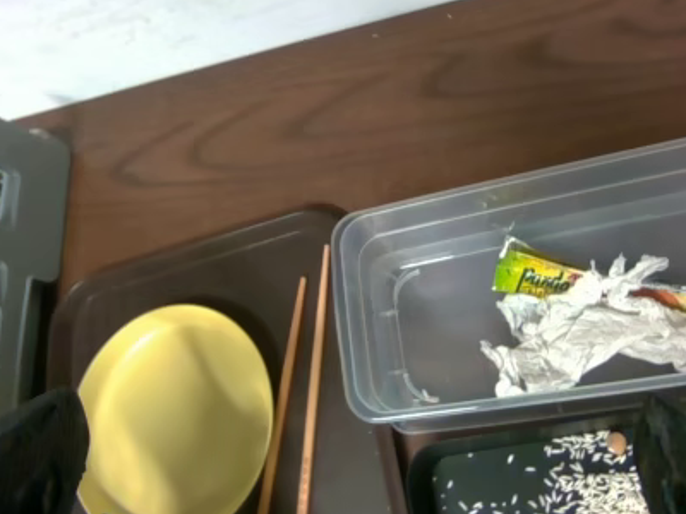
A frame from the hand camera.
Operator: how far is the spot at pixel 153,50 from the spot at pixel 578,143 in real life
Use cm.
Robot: 42.0
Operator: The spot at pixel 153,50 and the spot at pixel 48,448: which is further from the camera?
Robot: spot at pixel 153,50
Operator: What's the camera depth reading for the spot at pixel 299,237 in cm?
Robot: 48.4
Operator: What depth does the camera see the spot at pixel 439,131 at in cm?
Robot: 47.9
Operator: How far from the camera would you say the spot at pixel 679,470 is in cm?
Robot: 7.9
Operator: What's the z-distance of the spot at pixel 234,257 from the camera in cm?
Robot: 49.7
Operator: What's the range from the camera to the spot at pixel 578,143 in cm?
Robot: 43.6
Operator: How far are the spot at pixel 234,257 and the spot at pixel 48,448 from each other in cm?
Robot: 41.1
